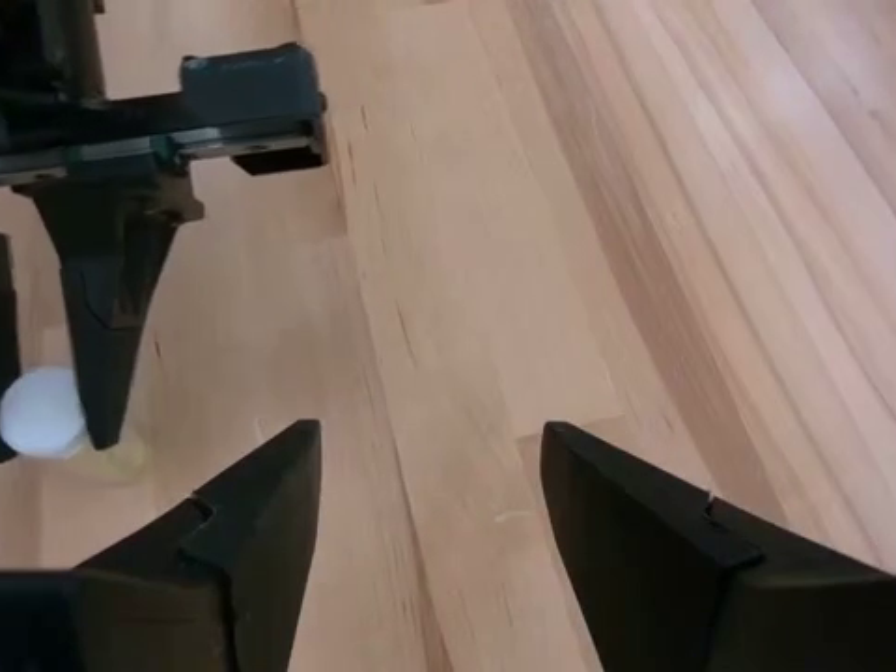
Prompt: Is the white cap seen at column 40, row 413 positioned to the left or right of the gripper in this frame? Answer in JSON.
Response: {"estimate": "left"}

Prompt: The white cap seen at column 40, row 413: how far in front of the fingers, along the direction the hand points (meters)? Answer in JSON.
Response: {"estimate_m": 0.060}

